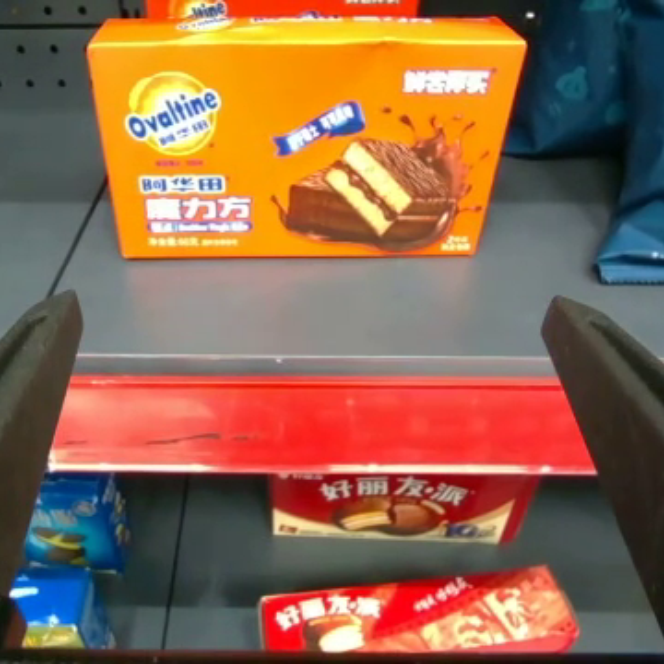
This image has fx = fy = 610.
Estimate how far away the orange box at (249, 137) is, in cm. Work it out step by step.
Real span ≈ 18.1 cm
Edge pixels: (103, 139), (505, 134)
Apparent span = √((505 − 103)² + (139 − 134)²) = 402 px
Depth = focal length × real span / apparent span = 610 × 18.1 / 402 = 27.5 cm
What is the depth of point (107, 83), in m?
0.251
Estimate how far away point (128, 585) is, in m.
0.576
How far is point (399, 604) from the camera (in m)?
0.474
